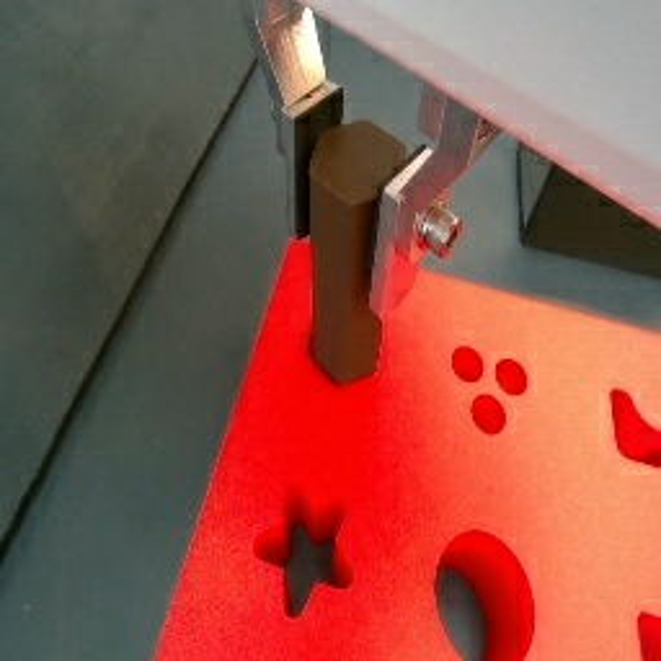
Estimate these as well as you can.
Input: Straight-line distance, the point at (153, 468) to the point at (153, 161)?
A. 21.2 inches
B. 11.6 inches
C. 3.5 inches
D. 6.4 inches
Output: D
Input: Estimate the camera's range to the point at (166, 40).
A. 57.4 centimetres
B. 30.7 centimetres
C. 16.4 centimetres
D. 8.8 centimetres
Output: B
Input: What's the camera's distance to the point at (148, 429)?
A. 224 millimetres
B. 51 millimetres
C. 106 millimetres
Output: A
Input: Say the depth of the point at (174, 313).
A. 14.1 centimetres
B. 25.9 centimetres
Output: B
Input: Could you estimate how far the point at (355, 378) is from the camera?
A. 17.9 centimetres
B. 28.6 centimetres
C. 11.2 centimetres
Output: A
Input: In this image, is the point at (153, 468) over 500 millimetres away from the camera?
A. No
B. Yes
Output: A
